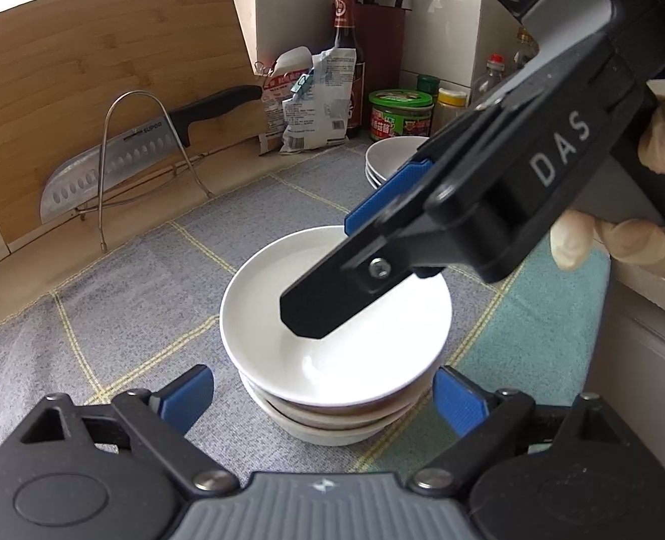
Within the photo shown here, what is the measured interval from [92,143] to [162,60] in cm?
12.9

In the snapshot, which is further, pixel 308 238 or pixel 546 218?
pixel 308 238

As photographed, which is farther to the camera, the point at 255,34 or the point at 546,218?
the point at 255,34

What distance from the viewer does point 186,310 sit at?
0.942 feet

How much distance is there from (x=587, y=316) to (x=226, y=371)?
32.5cm

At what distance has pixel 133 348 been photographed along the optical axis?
253 mm

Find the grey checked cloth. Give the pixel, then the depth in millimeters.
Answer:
(127, 286), 303 millimeters

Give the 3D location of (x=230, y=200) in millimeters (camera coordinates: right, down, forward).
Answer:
(-119, -82, 423)

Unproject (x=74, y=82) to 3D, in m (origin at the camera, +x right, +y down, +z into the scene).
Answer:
(-0.265, -0.197, 0.283)

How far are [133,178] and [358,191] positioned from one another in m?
0.261

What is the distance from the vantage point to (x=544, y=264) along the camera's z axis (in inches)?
14.02

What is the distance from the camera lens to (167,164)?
0.380m

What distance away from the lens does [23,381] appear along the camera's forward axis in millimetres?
212

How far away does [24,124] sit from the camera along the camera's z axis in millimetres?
255

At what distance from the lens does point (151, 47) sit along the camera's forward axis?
1.104 ft

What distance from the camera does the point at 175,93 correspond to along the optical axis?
0.369 metres

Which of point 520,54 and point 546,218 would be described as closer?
point 546,218

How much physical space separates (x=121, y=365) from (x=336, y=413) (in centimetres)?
18.4
